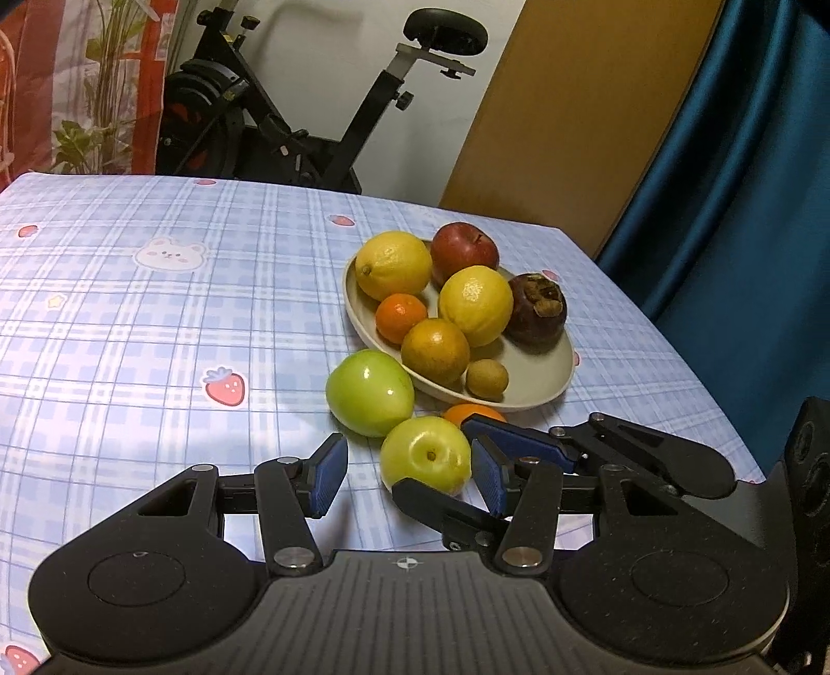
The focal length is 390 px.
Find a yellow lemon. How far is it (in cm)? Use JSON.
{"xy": [476, 298], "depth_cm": 26.4}
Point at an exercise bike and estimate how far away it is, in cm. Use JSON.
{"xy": [206, 139], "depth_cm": 91.4}
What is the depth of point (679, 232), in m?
0.541
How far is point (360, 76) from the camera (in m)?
1.014
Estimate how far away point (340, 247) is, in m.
0.346
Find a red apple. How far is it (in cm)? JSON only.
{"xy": [459, 244], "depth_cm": 31.2}
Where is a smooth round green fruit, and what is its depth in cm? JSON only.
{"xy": [370, 394], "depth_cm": 20.0}
